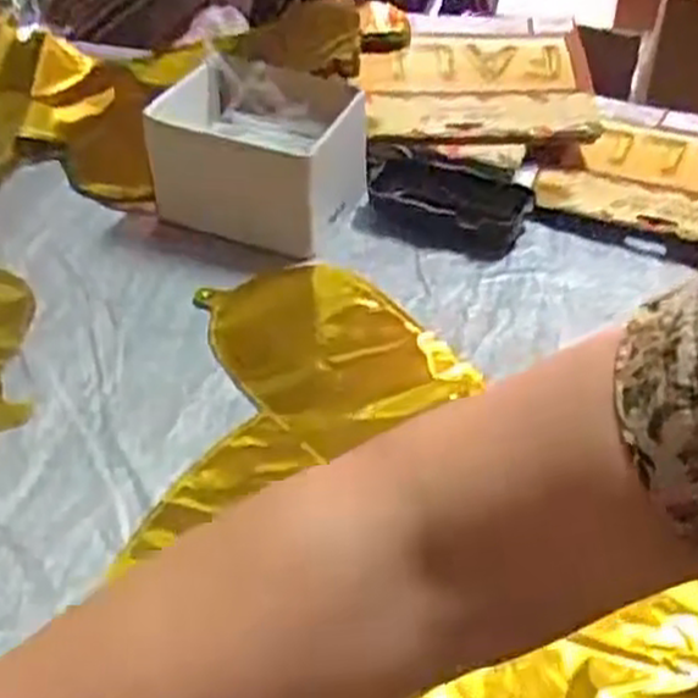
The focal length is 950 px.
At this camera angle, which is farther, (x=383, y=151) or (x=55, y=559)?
(x=383, y=151)

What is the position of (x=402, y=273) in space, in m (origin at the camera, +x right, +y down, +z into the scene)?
(0.034, -0.048, 0.600)

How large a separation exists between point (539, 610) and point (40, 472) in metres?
0.304

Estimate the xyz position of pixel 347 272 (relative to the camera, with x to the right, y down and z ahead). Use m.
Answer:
(-0.001, -0.049, 0.604)

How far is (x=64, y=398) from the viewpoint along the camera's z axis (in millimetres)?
536

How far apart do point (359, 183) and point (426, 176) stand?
46 millimetres

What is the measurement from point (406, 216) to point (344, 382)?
0.144 m

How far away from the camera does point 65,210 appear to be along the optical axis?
0.660m

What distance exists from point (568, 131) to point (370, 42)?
0.169m

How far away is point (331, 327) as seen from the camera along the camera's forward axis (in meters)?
0.573

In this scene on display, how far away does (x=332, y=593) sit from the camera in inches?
10.58

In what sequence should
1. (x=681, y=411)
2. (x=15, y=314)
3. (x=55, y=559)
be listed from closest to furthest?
(x=681, y=411) < (x=55, y=559) < (x=15, y=314)

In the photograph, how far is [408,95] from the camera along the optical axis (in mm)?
694

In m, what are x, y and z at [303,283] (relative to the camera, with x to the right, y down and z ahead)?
(-0.028, -0.041, 0.602)

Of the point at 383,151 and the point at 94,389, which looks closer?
the point at 94,389

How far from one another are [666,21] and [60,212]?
42.35 inches

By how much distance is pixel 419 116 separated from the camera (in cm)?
67.7

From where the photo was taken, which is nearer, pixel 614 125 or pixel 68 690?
pixel 68 690

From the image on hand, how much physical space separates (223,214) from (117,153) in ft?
0.491

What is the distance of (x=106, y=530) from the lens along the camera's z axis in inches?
18.45

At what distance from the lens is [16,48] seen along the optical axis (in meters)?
0.764

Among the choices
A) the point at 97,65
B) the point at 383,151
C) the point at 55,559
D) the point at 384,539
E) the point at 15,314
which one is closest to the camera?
the point at 384,539

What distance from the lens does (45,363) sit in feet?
1.827
